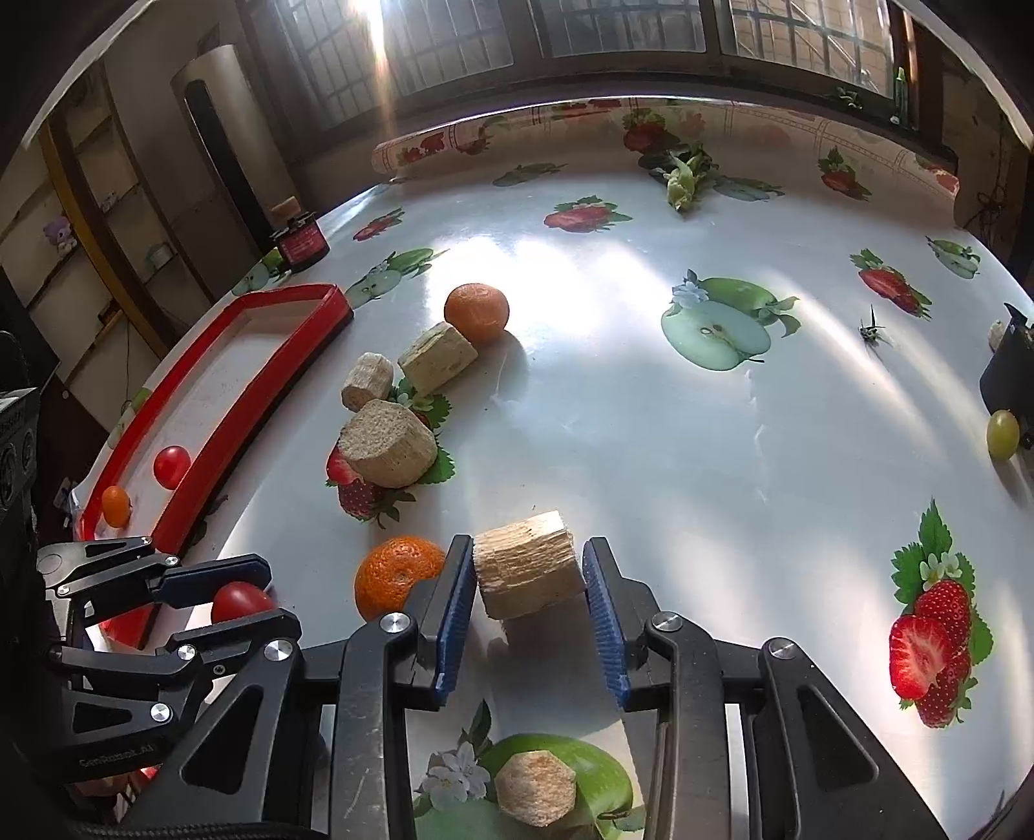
<question>I'm wondering whether the beige chunk at (525, 564) is less wide than 1 centimetre. True or false?</question>
<answer>False.</answer>
<question>please estimate depth for the beige chunk at (525, 564)
Round it. Don't use digits.</question>
<answer>Eleven centimetres.</answer>
<question>Let me know the depth of the red tomato at (238, 599). Round it. Don't use digits.</question>
<answer>Twelve centimetres.</answer>
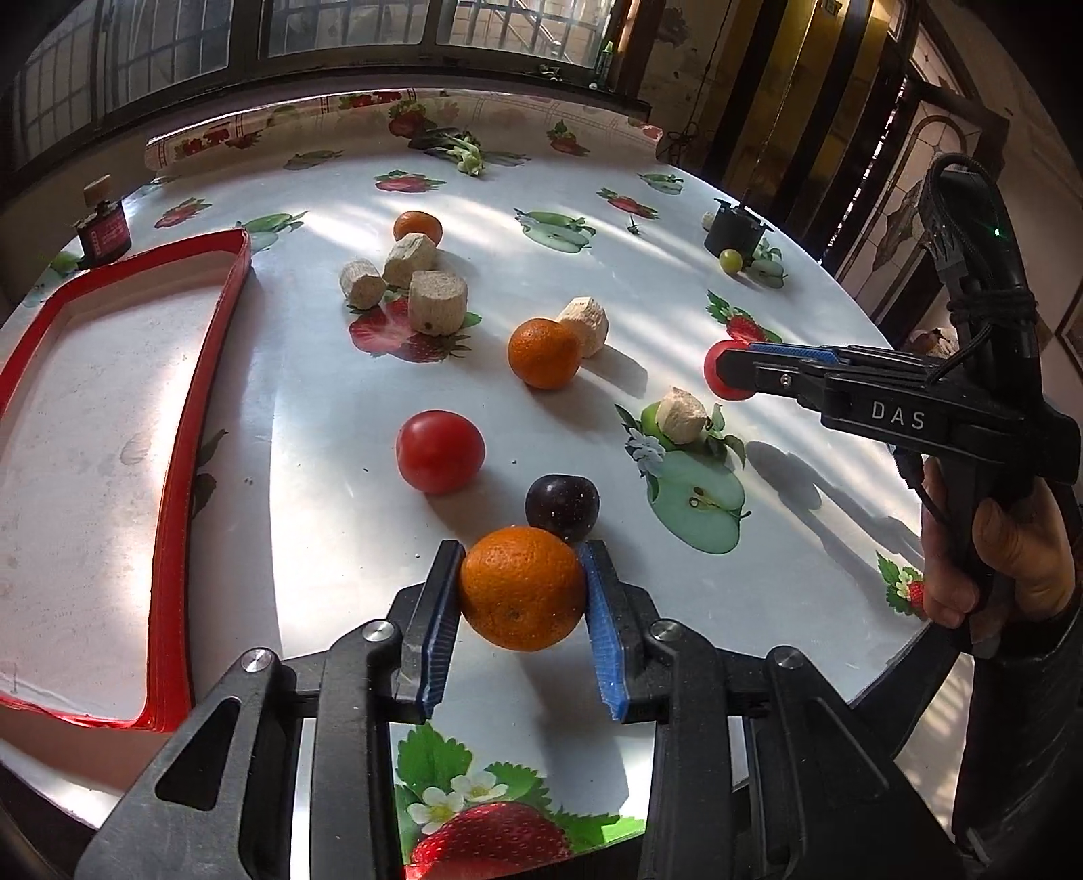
<question>I'm wondering whether the red tomato at (438, 447) is less wide than 2 centimetres. True or false?</question>
<answer>False.</answer>
<question>please estimate depth for the red tomato at (438, 447)
Round it. Don't use digits.</question>
<answer>Fifteen centimetres.</answer>
<question>Let me know the depth of the orange at (520, 579). Round it. Don't use digits.</question>
<answer>Ten centimetres.</answer>
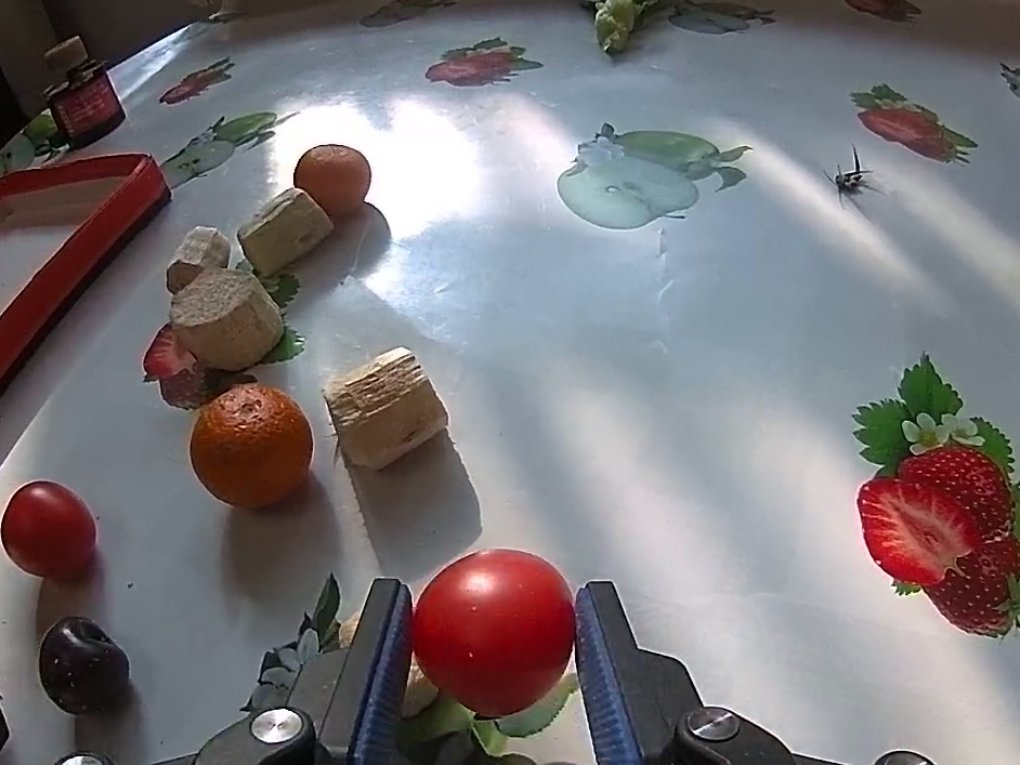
<question>please estimate depth for the red tomato at (492, 628)
Round it. Don't use digits.</question>
<answer>Eleven centimetres.</answer>
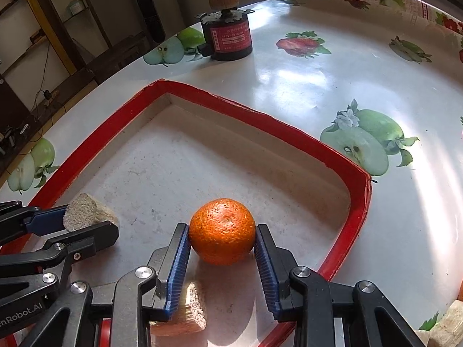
<question>please estimate depth for the orange at (221, 229)
Round it. Don't use digits.</question>
<answer>Eleven centimetres.</answer>
